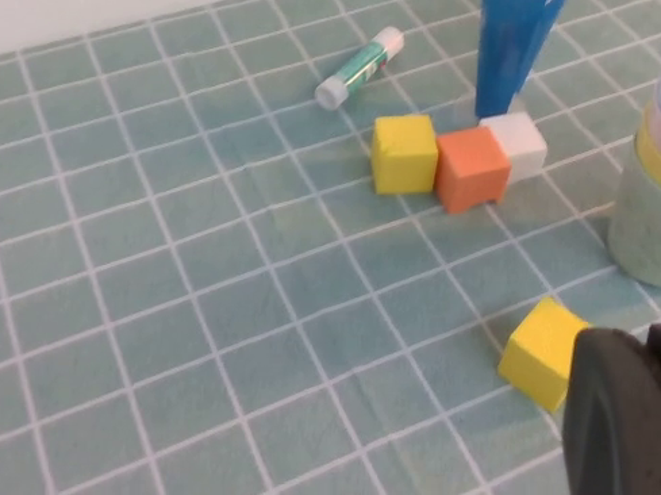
### A scanner reads this picture one horizontal line at a time, beginning with the bottom line. Which of the orange block seen at (475, 167) or the yellow block seen at (538, 353) does it reach first?
A: the orange block
B: the yellow block
B

### Which vertical line of a 3x3 composition grid lies farther from the yellow block seen at (538, 353): left or right?
A: left
B: right
A

